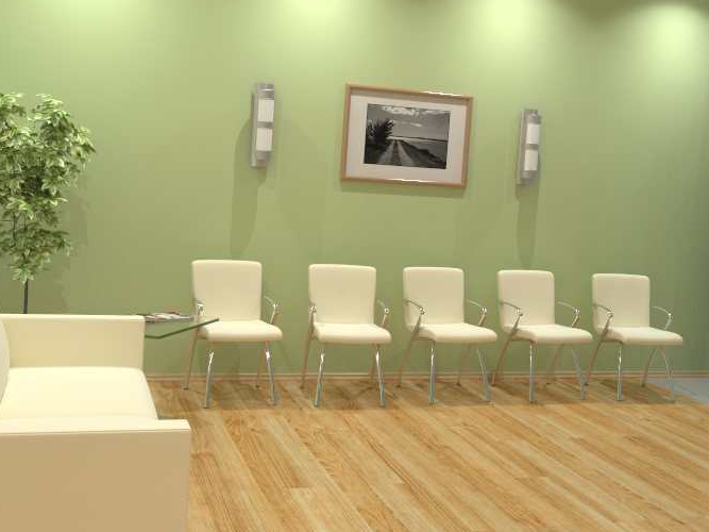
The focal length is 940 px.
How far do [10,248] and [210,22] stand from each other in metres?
2.03

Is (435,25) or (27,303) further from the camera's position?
(435,25)

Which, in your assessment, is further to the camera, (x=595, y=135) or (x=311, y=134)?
(x=595, y=135)

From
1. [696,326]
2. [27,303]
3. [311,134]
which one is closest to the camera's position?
[27,303]

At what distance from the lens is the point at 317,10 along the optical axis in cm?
666

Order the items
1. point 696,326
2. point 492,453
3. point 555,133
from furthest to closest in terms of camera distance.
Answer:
point 696,326 → point 555,133 → point 492,453

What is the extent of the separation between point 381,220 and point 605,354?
2.26 metres

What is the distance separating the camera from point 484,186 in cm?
719

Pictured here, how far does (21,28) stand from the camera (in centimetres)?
614

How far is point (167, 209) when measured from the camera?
6539 mm

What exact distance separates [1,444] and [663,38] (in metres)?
6.29

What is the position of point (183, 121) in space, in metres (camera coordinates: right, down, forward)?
(-1.17, -0.99, 6.50)

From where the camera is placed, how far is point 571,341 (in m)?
6.73

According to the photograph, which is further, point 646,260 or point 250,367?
point 646,260

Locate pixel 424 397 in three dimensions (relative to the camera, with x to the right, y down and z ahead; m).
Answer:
(0.50, 0.93, 6.68)

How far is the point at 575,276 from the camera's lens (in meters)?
7.52

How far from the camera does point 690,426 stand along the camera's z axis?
6328 millimetres

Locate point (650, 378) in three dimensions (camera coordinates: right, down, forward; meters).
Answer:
(2.47, 0.94, 7.79)

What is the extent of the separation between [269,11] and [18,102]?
1779 millimetres

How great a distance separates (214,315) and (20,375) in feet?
6.79

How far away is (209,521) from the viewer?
4.20m

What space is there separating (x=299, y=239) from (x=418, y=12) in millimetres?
1885

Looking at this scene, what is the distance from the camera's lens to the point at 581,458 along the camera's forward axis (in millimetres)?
5462
